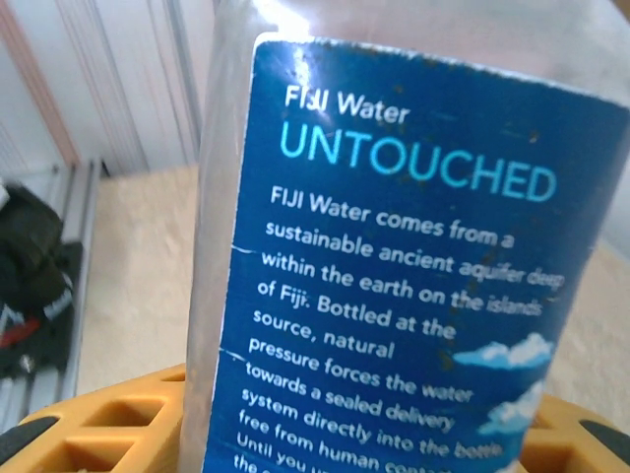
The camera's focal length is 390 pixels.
the spot at pixel (23,320) distance to camera (cm): 43.2
the spot at pixel (50,241)-to-spot at pixel (199,89) depth gap (cm): 27.6
nearer to lens (the spot at pixel (183,446) / the spot at pixel (613,399)): spot at pixel (183,446)
which nearer the spot at pixel (429,102) vs the spot at pixel (98,206): spot at pixel (429,102)
direct distance the spot at pixel (23,320)–the spot at pixel (98,206) (cm): 23.2
